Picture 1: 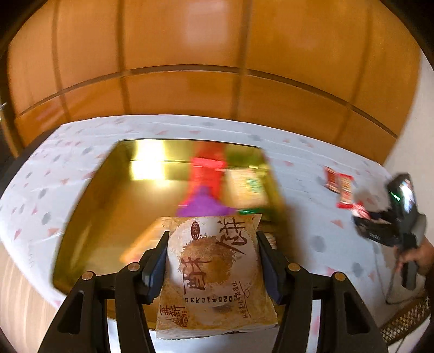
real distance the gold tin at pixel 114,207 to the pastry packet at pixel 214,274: 8.9 inches
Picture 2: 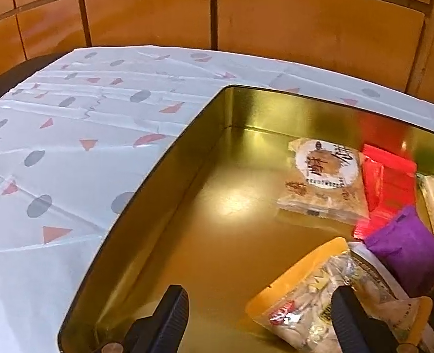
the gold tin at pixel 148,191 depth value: 8.1 inches
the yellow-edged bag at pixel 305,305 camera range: 6.1 inches
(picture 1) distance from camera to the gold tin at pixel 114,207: 9.4 inches
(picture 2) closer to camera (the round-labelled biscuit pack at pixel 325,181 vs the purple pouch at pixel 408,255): The purple pouch
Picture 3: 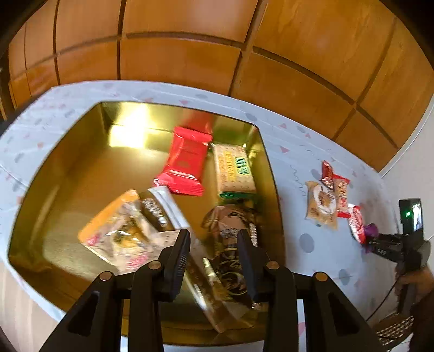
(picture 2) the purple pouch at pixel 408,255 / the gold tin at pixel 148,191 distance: 7.4 inches
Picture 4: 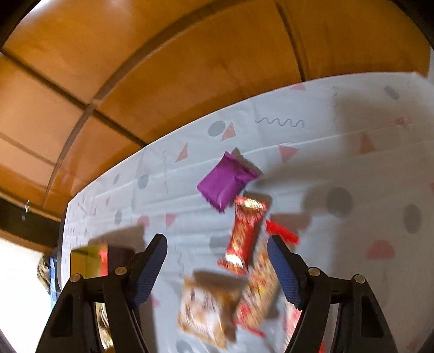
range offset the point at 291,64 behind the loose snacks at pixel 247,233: 2.2 inches
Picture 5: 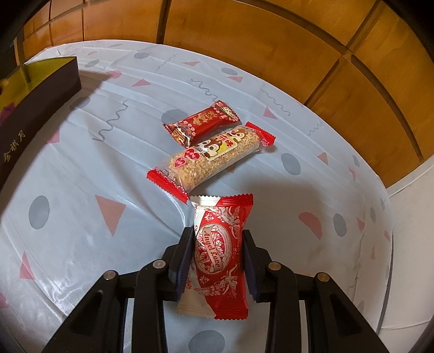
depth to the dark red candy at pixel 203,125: 6.0 inches
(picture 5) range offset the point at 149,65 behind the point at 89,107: 2.4 inches
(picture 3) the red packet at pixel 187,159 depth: 8.6 inches
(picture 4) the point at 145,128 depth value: 13.6 inches
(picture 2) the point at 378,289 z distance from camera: 5.9 inches
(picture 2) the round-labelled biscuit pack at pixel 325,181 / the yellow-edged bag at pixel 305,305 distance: 4.5 inches
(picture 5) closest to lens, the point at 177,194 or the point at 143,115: The point at 177,194
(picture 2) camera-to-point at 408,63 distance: 16.5 inches
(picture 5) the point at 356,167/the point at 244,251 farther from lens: The point at 356,167
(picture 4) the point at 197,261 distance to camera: 7.1 inches
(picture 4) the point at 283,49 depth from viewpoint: 7.6 inches
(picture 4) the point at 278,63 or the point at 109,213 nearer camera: The point at 278,63
